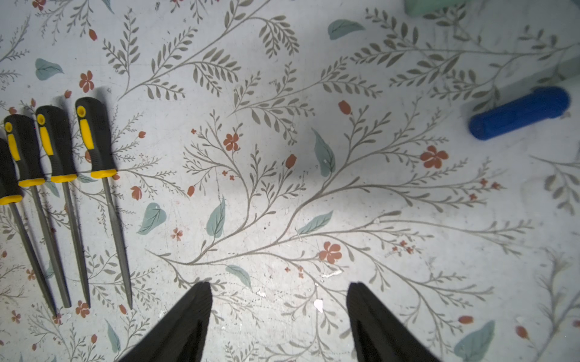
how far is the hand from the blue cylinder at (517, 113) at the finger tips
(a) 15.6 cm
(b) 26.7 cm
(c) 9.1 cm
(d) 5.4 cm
a
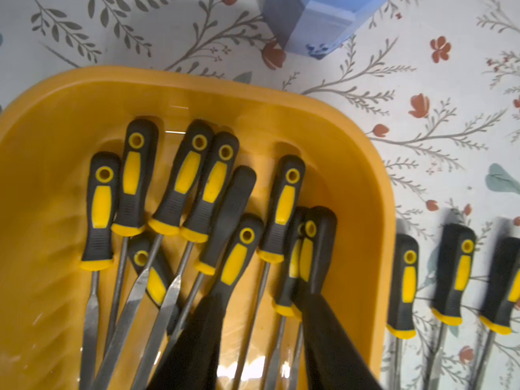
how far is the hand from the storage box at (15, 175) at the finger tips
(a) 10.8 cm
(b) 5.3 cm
a
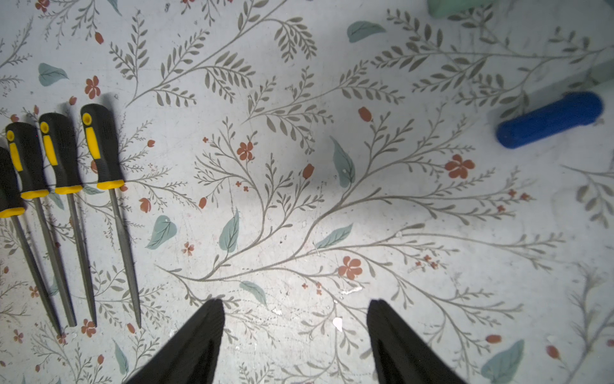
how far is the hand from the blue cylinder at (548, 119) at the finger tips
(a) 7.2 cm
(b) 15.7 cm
b
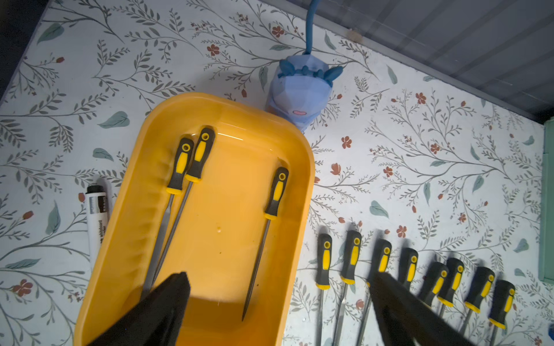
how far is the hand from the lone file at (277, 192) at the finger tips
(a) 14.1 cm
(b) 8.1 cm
a
